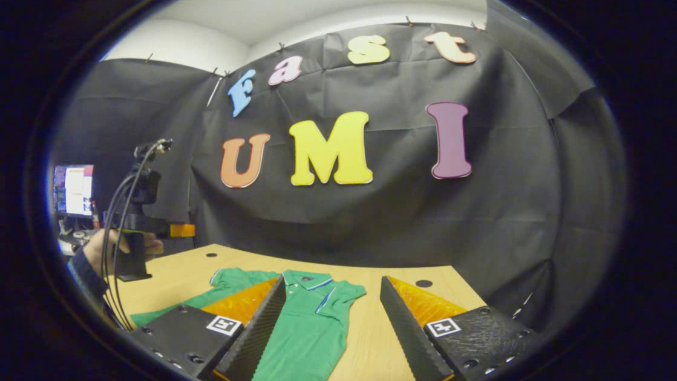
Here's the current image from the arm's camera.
How long would a straight line from point (264, 84) to the shirt near (304, 334) be? (Unit: millimetres) Format: JSON
Answer:
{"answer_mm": 1285}
Give the 3D distance separating point (304, 65) and point (330, 172). (Unit: millimetres) Format: JSON
Answer:
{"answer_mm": 710}
The shirt near (304, 334): more than 100 mm from the lens or not? Format: JSON
Answer:
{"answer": true}
